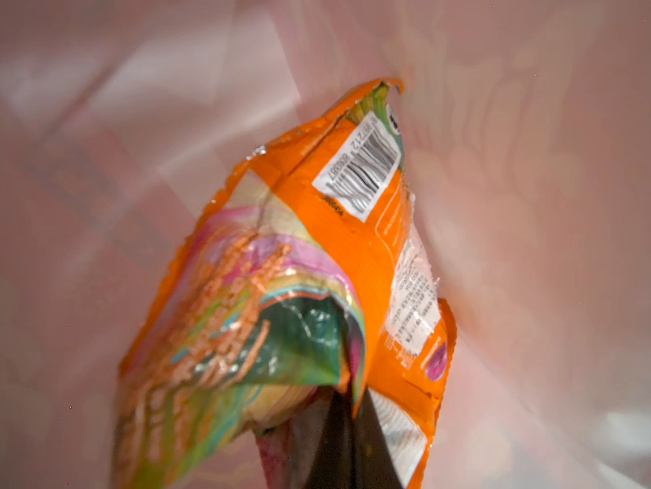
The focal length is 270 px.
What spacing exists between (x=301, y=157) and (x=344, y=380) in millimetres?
64

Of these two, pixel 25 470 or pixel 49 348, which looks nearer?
pixel 25 470

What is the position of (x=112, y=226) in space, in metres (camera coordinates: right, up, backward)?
(-0.222, 0.018, -0.311)

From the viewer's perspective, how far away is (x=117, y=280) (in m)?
0.292

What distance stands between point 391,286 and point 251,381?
0.056 metres

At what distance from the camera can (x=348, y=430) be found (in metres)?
0.072

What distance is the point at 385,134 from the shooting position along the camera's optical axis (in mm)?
103

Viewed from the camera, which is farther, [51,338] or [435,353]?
[51,338]

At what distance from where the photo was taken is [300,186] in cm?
8.2

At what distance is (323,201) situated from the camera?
8.3 cm

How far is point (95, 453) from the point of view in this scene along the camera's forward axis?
9.65 inches

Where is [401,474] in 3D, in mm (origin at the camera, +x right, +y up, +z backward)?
(29, -81, -103)

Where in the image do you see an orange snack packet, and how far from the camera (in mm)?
[341, 203], 86 mm

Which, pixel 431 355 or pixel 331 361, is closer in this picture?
pixel 331 361

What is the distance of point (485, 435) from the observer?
0.253 metres

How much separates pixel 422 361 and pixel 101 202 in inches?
14.08

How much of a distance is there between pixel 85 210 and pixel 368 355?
357 mm

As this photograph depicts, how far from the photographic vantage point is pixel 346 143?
9.3 cm
